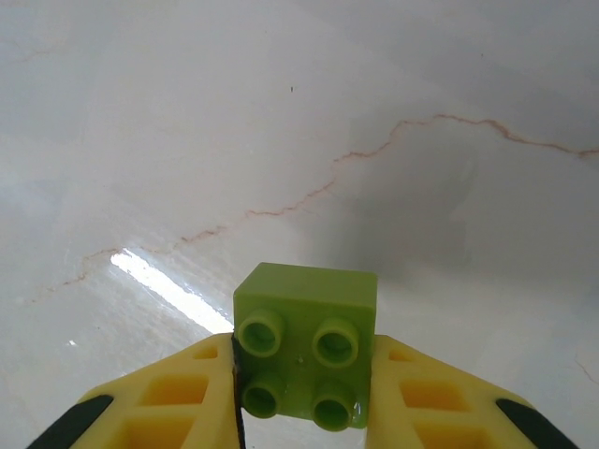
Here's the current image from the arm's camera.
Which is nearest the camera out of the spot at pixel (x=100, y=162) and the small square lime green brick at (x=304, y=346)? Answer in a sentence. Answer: Between the spot at pixel (x=100, y=162) and the small square lime green brick at (x=304, y=346), the one closer to the camera is the small square lime green brick at (x=304, y=346).
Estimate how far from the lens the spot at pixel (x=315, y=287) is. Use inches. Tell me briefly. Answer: The depth of the spot at pixel (x=315, y=287) is 3.3 in.
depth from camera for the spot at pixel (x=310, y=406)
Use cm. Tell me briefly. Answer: The spot at pixel (x=310, y=406) sits 8.5 cm from the camera.
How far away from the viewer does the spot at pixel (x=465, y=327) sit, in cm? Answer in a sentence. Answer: The spot at pixel (x=465, y=327) is at a depth of 11.7 cm.
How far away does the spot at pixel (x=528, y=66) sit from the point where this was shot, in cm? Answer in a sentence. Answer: From the viewpoint of this photo, the spot at pixel (x=528, y=66) is 9.8 cm away.
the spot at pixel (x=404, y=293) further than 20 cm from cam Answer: no
